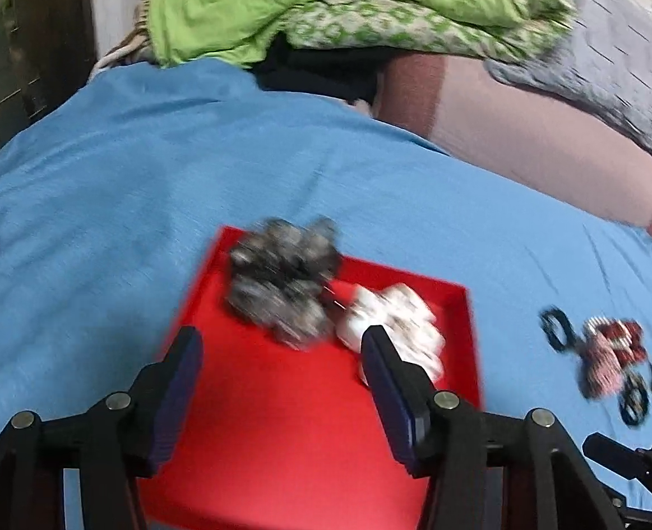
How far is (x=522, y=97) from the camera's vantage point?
1.646ft

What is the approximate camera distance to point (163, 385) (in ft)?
0.26

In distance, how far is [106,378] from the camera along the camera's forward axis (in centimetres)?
20.7

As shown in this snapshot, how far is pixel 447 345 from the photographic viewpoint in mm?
295

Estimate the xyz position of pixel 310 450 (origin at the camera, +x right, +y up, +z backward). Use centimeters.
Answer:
(-0.7, -12.7, -21.2)

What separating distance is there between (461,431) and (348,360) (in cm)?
20.0

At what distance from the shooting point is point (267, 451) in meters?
0.20

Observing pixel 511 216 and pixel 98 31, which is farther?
pixel 98 31

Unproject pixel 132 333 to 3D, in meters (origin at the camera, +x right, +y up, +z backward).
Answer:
(-0.150, -0.056, -0.237)

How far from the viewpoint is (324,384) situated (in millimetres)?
248

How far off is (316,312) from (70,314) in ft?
0.67

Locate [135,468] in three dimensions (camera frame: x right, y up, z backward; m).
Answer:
(-0.041, -0.048, -0.060)

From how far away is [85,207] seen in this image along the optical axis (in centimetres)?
30.3

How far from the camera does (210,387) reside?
224 millimetres

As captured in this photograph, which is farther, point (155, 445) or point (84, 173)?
point (84, 173)

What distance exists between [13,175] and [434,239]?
54.4 centimetres

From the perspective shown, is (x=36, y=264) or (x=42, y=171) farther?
(x=42, y=171)

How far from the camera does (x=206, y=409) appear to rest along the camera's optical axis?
0.698ft

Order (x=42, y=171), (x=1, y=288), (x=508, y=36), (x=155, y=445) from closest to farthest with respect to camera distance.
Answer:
1. (x=155, y=445)
2. (x=1, y=288)
3. (x=42, y=171)
4. (x=508, y=36)

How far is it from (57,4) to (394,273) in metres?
1.04

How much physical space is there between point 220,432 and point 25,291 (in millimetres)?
219

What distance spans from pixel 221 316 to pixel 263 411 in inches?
3.32

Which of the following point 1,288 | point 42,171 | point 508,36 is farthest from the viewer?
point 508,36
